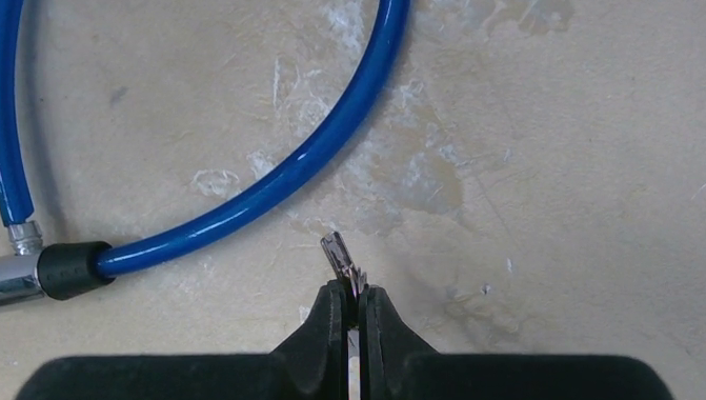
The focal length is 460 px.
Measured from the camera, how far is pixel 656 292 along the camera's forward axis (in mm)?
173

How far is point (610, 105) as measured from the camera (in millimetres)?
175

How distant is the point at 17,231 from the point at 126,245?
1.94 inches

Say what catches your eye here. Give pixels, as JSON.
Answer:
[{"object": "small metal key", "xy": [341, 256]}]

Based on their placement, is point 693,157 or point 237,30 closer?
point 693,157

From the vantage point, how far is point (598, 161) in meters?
0.176

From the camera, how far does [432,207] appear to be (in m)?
0.186

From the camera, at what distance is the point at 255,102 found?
0.197 meters

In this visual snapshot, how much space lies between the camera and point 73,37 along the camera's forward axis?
210mm

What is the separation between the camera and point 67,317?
0.213m

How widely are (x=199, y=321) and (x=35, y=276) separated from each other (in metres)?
0.068

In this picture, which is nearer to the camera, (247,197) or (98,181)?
(247,197)

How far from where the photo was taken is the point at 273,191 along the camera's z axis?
0.183m

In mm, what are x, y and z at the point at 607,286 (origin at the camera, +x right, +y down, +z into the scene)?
(100, 34, 176)

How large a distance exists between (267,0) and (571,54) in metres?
0.127

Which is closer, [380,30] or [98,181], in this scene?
[380,30]

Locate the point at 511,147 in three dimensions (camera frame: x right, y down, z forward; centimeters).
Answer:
(6.4, -2.1, 18.1)

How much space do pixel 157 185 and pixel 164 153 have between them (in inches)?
0.59
